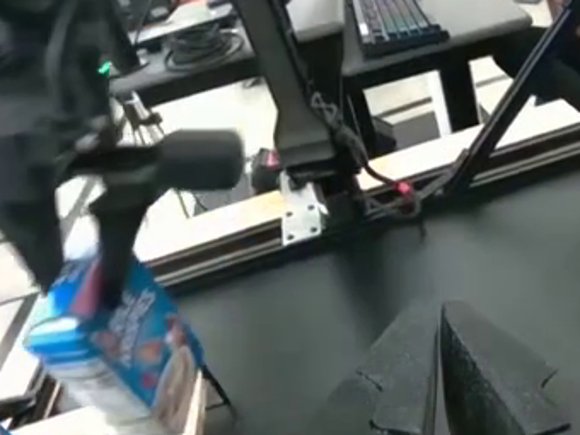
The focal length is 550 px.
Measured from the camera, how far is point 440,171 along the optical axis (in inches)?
27.39

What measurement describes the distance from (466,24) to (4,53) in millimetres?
870

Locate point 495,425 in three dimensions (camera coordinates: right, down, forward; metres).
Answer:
(0.025, 0.026, 0.064)

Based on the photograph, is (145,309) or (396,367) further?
(145,309)

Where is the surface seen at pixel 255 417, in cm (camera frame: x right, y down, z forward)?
(-3.0, 18.1, 50.9)

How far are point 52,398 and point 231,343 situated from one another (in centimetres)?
19.6

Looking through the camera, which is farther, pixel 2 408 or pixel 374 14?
pixel 374 14

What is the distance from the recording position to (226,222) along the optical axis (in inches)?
31.32

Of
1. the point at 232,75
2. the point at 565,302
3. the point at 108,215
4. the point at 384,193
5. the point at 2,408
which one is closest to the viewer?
the point at 108,215

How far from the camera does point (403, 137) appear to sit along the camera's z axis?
2.485 meters

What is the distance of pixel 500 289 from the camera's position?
0.519m

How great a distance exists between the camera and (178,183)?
291 mm

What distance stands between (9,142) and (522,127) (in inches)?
25.66

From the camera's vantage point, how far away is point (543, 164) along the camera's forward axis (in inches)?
24.86

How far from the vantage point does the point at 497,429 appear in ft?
0.209

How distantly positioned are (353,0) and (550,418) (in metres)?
1.254

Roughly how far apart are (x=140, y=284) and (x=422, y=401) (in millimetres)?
301

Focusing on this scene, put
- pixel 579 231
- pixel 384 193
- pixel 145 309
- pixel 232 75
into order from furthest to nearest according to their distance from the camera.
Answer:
pixel 232 75 > pixel 384 193 > pixel 579 231 > pixel 145 309

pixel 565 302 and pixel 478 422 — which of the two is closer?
pixel 478 422

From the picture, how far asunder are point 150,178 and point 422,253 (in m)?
0.385

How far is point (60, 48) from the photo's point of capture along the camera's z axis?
266mm

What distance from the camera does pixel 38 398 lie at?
612 millimetres

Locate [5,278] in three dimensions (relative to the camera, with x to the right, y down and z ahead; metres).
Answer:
(-1.259, 0.280, 2.734)
